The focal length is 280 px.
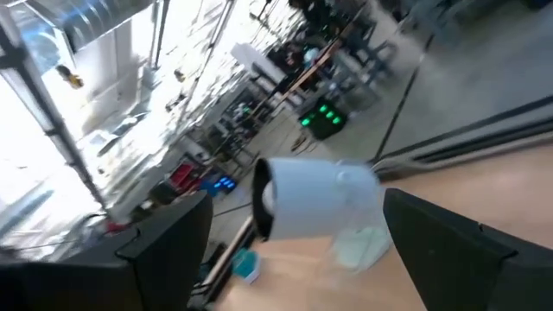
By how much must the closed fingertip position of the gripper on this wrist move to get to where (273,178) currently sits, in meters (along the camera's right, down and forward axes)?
(-0.012, 0.009, 0.213)

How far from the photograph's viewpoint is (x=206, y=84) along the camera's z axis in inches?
201.51

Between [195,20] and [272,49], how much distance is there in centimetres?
151.1

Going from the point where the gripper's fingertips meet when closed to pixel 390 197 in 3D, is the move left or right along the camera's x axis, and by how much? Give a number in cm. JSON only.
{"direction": "right", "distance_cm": 3.2}

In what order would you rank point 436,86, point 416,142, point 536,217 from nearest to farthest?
point 536,217, point 416,142, point 436,86

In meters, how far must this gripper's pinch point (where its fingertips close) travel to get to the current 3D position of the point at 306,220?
0.227

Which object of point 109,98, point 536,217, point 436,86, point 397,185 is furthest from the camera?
point 109,98

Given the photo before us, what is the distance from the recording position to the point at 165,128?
17.559ft

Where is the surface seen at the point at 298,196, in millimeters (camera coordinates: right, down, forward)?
(27, 48, 322)

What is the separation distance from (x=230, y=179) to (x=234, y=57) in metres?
2.343

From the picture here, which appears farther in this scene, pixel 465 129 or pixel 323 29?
pixel 323 29

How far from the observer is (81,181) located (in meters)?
4.540

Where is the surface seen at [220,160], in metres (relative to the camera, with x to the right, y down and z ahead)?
(-1.079, 0.110, 5.589)

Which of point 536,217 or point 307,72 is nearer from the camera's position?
point 536,217

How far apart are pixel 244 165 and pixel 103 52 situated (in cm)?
301.0

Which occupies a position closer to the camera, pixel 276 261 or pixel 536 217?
pixel 536 217

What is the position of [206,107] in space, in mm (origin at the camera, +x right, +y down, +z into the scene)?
(-1275, -883, 5257)

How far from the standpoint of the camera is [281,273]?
1.743 feet

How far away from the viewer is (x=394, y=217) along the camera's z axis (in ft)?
0.326

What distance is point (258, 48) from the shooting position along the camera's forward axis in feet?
14.586

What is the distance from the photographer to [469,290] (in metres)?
0.067

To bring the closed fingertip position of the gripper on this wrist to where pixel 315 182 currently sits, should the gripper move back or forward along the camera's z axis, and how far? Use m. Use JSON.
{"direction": "forward", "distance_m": 0.226}

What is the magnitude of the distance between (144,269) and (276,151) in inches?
203.99

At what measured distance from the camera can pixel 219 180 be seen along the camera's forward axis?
565.7cm

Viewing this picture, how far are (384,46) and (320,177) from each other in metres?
4.477

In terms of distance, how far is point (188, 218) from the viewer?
0.085 meters

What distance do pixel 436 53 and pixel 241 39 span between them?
3.049 meters
